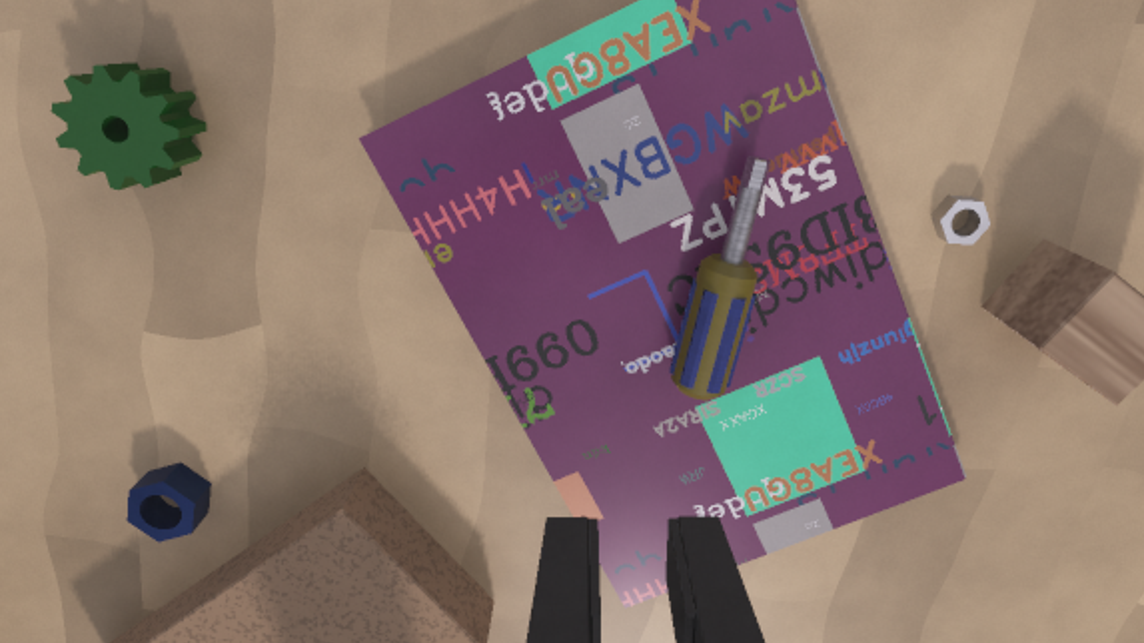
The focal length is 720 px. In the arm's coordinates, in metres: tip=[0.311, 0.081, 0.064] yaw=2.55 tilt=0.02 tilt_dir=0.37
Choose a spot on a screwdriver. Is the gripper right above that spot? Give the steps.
Screwdriver: at (721, 300)
Where the gripper would land: (613, 303)
Offset right in the picture ≈ 0.036 m
Offset up in the picture ≈ 0.010 m
Picture right, in the arm's axes = (cos(yaw), sin(yaw)) = (cos(2.55), sin(2.55)) = (-0.830, 0.558)
Picture up, in the arm's axes = (-sin(yaw), cos(yaw)) = (-0.558, -0.830)
Move = offset right × picture right + offset up × picture up = 0.036 × (-0.830, 0.558) + 0.010 × (-0.558, -0.830) = (-0.035, 0.012) m
New position = tip + move = (0.311, 0.081) + (-0.035, 0.012) = (0.276, 0.093) m
Distance to move = √((-0.035)² + 0.012²) = 0.037 m
Lined up (within 0.02 m)? 0.037 ≥ 0.02, so no
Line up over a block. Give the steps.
Block: at (1087, 320)
Where the gripper would land: (613, 303)
Offset right in the picture ≈ 0.156 m
Offset up in the picture ≈ 0.007 m (measured in the arm's xy plane; from this camera angle, the point appears below the landing spot)
Picture right, in the arm's axes = (cos(yaw), sin(yaw)) = (cos(2.55), sin(2.55)) = (-0.830, 0.558)
Picture up, in the arm's axes = (-sin(yaw), cos(yaw)) = (-0.558, -0.830)
Move = offset right × picture right + offset up × picture up = 0.156 × (-0.830, 0.558) + 0.007 × (-0.558, -0.830) = (-0.133, 0.081) m
New position = tip + move = (0.311, 0.081) + (-0.133, 0.081) = (0.178, 0.162) m
Distance to move = √((-0.133)² + 0.081²) = 0.156 m
Lined up to begin with (within 0.02 m)? 0.156 ≥ 0.02, so no
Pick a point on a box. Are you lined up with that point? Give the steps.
Box: at (294, 632)
Where the gripper would land: (613, 303)
Offset right in the picture ≈ -0.125 m
Offset up in the picture ≈ -0.136 m
Picture right, in the arm's axes = (cos(yaw), sin(yaw)) = (cos(2.55), sin(2.55)) = (-0.830, 0.558)
Picture up, in the arm's axes = (-sin(yaw), cos(yaw)) = (-0.558, -0.830)
Move = offset right × picture right + offset up × picture up = -0.125 × (-0.830, 0.558) + (-0.136) × (-0.558, -0.830) = (0.180, 0.043) m
New position = tip + move = (0.311, 0.081) + (0.180, 0.043) = (0.491, 0.124) m
Distance to move = √(0.180² + 0.043²) = 0.185 m
Lined up (within 0.02 m)? 0.185 ≥ 0.02, so no
